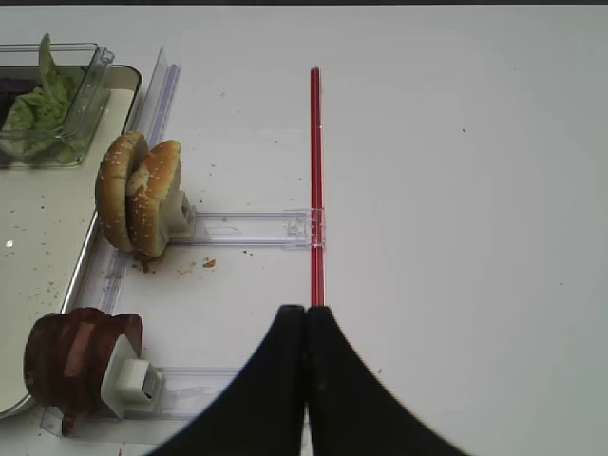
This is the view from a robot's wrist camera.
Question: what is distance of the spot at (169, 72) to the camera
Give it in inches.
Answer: 21.0 in

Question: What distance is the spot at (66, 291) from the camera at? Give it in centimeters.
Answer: 35.0 cm

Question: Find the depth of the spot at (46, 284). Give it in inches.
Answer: 14.5 in

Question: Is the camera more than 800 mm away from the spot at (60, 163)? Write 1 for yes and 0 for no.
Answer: 0

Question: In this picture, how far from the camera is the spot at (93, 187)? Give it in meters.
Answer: 0.427 m

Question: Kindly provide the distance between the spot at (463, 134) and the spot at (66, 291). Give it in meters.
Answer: 0.383 m

